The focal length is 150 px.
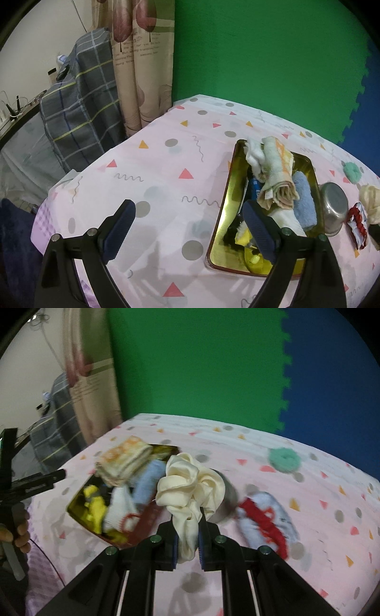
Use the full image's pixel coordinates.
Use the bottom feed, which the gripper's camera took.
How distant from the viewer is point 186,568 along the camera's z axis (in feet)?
0.58

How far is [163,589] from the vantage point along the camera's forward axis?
153 millimetres

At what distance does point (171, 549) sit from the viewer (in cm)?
7.1

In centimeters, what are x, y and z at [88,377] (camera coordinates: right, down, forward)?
(-41.1, -39.4, 40.9)

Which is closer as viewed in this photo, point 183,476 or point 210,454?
point 183,476

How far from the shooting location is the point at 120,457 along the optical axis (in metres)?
0.27

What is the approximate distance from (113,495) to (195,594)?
21.3cm

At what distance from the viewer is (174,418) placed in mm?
563

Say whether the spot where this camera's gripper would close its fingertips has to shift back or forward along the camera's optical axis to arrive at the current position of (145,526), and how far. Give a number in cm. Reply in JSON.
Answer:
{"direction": "forward", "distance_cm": 8.0}

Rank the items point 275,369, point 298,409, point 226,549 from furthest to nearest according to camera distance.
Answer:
point 298,409
point 275,369
point 226,549

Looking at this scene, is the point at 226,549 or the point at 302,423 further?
the point at 302,423

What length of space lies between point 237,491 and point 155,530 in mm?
170

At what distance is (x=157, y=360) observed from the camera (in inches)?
18.06

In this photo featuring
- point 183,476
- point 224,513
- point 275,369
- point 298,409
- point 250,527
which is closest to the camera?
point 183,476

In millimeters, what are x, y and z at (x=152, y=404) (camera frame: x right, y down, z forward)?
(-163, -321, 625)

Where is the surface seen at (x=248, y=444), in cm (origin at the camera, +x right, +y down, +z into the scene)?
(17.2, -7.6, 37.8)

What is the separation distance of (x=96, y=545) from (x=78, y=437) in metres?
0.82

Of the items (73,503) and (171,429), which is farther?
(171,429)

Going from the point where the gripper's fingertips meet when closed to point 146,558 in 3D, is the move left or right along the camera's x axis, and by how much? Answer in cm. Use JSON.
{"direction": "left", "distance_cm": 2.1}

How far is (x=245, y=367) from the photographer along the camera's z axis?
1.089 ft

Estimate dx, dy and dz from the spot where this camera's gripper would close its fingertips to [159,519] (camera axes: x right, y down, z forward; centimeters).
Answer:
(-5.0, 5.1, 11.8)

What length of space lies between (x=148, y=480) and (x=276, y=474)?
10.80 inches

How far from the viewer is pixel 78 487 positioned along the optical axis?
0.32 metres

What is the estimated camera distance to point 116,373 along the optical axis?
612 mm

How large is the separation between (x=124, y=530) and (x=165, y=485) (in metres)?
0.15

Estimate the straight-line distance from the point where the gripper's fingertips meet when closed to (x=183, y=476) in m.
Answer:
0.04

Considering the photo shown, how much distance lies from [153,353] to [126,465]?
20.02 inches
